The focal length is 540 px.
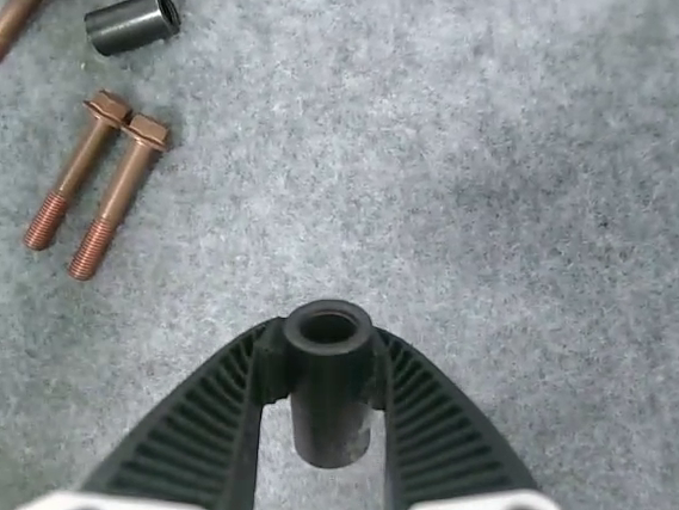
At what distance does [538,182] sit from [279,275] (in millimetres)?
108

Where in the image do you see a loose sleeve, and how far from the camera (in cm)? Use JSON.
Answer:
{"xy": [131, 22], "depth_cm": 22.1}

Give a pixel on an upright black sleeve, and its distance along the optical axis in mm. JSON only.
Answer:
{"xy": [327, 386], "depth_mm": 116}

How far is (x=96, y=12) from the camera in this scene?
0.224 meters

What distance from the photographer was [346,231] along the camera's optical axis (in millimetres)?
216

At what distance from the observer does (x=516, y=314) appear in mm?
203

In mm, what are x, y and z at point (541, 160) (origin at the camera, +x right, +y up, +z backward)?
(77, 36, -203)

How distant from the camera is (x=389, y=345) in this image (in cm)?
11.9

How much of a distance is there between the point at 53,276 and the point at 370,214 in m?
0.142

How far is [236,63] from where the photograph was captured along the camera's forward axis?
0.228 m

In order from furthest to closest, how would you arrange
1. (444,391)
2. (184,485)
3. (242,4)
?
(242,4)
(444,391)
(184,485)

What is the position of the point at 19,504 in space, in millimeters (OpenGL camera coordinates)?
(-140, -109, -240)

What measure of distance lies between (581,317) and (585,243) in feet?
0.091

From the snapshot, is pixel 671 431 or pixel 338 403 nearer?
pixel 338 403

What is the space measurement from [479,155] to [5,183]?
208 mm

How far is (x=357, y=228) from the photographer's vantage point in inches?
8.49

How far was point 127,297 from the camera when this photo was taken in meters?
0.234

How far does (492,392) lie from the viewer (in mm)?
203
